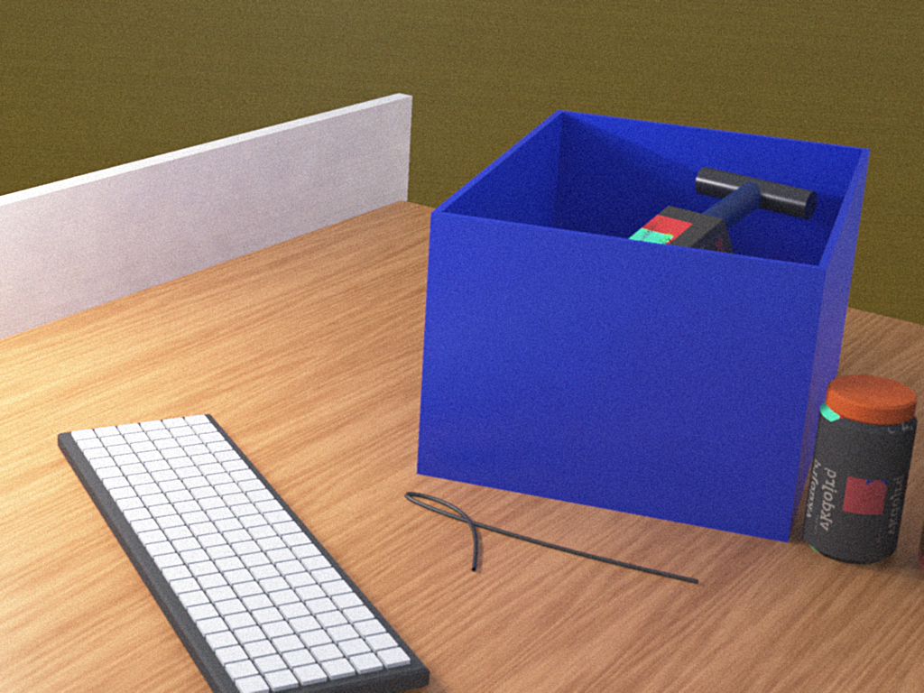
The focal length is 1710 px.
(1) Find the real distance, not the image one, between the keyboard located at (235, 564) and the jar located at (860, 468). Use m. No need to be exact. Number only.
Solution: 0.5
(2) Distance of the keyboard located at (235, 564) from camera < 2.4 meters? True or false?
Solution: true
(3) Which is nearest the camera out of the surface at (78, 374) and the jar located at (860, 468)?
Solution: jar located at (860, 468)
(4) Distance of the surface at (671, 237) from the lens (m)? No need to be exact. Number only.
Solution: 1.4
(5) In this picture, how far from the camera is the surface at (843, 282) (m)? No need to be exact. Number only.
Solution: 1.5
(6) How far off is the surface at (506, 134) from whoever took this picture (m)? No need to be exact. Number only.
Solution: 3.8
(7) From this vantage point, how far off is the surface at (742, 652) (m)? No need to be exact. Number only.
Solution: 1.2
